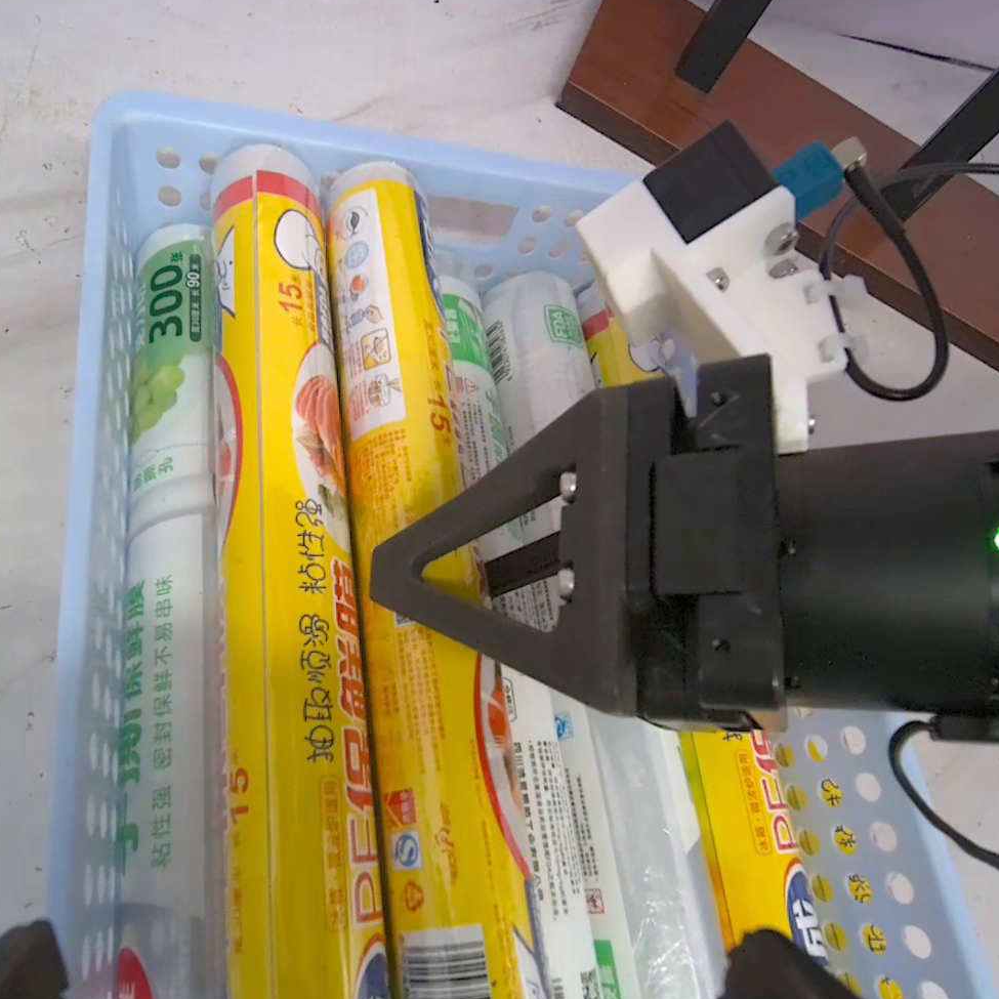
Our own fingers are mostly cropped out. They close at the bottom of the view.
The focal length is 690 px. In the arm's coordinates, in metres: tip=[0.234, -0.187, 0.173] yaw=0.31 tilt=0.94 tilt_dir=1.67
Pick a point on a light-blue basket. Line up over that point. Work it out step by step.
Light-blue basket: pixel (511, 204)
Where the gripper would land: (314, 951)
Offset right in the picture ≈ 0.069 m
Offset up in the picture ≈ 0.257 m
Picture right, in the arm's axes = (cos(yaw), sin(yaw)) = (cos(0.31), sin(0.31)) = (0.952, 0.305)
Picture up, in the arm's axes = (-sin(yaw), cos(yaw)) = (-0.305, 0.952)
Move = offset right * picture right + offset up * picture up = 0.069 * (0.952, 0.305) + 0.257 * (-0.305, 0.952) = (-0.013, 0.266) m
Goal = tip + move = (0.234, -0.187) + (-0.013, 0.266) = (0.221, 0.079) m
Distance to move = sqrt((-0.013)^2 + 0.266^2) = 0.266 m
Lined up before the move (within 0.02 m)? 0.266 >= 0.02, so no
